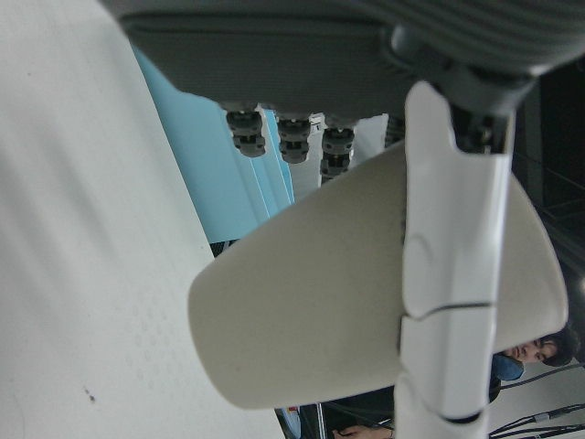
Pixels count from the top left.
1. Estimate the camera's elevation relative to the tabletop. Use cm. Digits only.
16.6
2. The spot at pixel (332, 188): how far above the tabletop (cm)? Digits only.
16.8
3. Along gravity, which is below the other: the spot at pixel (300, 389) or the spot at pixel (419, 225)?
spot at pixel (300, 389)
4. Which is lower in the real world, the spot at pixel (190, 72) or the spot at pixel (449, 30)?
spot at pixel (190, 72)
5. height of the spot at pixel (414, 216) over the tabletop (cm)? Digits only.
18.1
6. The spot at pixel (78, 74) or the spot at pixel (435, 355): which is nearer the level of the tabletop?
spot at pixel (78, 74)
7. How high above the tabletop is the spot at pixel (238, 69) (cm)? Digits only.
15.5
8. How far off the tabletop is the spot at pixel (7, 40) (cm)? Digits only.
0.0
